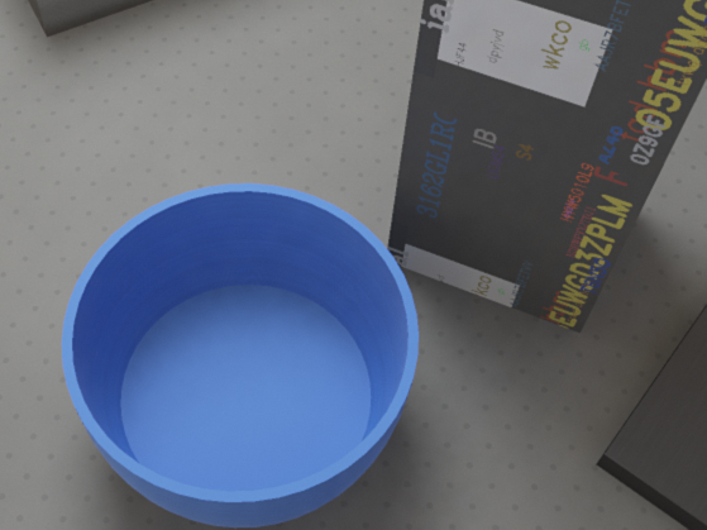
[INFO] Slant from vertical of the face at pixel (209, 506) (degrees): 1
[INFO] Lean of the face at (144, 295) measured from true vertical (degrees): 16
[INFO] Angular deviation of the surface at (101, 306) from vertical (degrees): 6
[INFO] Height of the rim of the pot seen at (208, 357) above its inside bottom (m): 0.05
